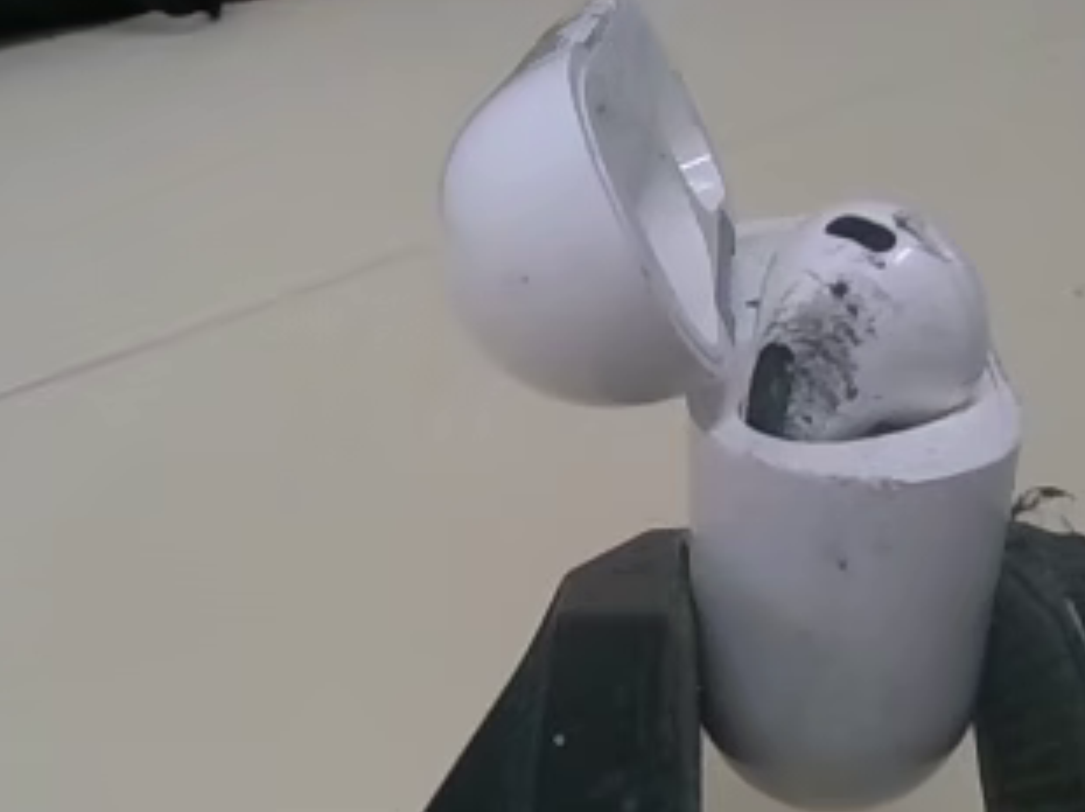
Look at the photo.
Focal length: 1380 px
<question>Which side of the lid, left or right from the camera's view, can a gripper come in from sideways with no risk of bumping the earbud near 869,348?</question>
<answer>left</answer>
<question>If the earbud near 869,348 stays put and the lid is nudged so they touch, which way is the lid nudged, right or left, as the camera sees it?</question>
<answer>right</answer>
